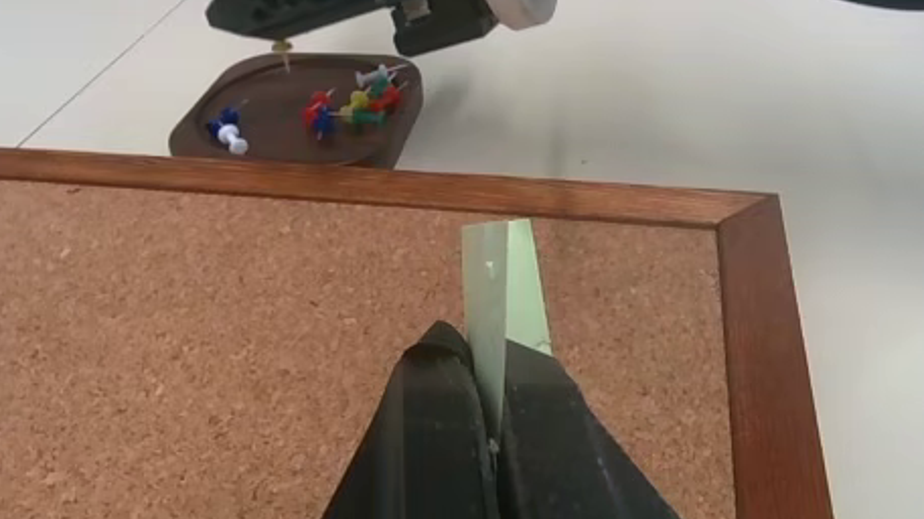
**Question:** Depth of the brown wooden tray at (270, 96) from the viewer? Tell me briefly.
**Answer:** Looks like 32.6 centimeters.

